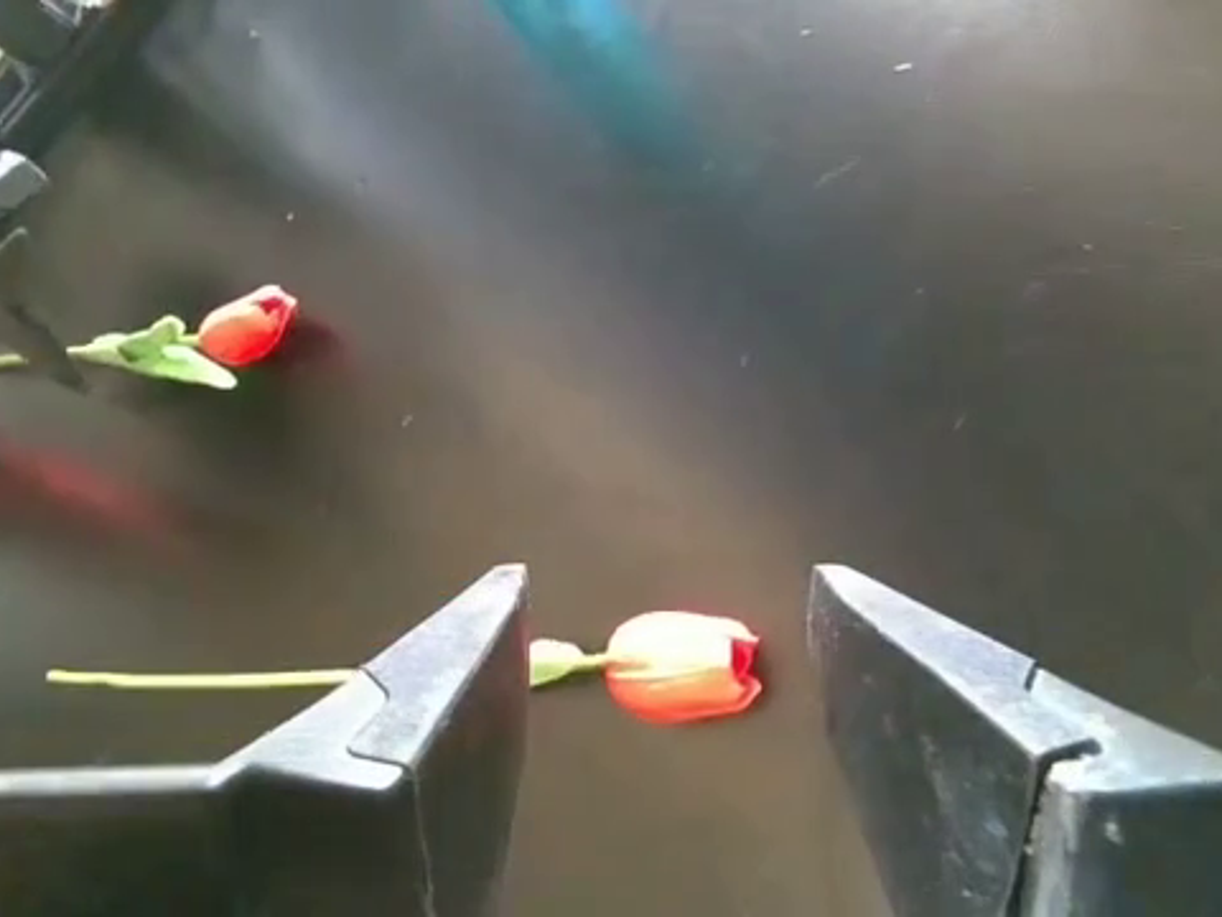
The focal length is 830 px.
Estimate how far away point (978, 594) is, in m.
0.249
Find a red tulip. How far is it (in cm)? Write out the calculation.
Pixel: (683, 678)
Opposite edges: (609, 667), (749, 667)
Span in pixels = 749 - 609 = 140 px
Physical span ≈ 4.4 cm
Distance = focal length × physical span / span in pixels = 830 × 4.4 / 140 = 26.1 cm
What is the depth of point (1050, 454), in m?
0.252
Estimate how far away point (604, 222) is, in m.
0.339
